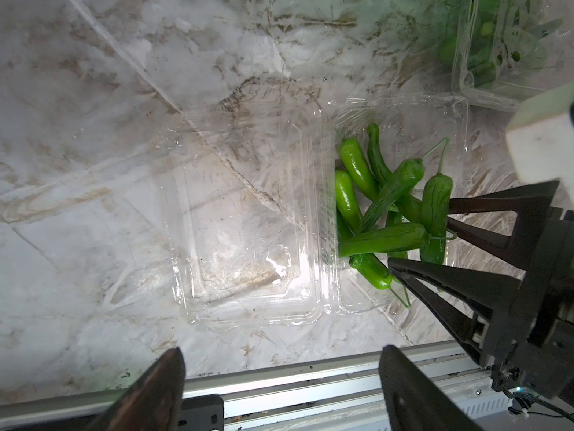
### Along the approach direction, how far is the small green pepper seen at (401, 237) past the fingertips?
0.11 m.

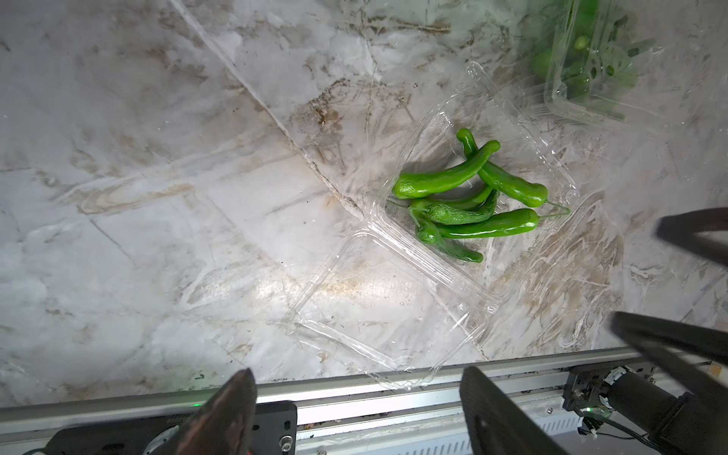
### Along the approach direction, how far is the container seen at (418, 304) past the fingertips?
0.16 m.

